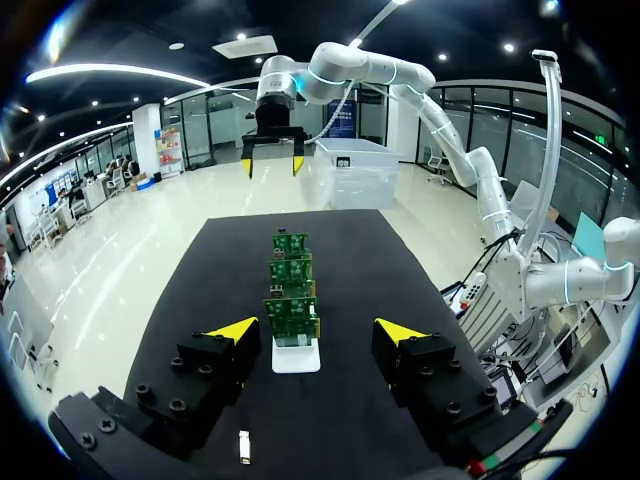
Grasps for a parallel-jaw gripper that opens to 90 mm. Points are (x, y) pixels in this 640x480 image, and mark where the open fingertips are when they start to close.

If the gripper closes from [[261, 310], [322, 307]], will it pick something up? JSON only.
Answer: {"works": true}

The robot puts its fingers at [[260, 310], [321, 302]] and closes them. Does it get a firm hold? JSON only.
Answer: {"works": true}

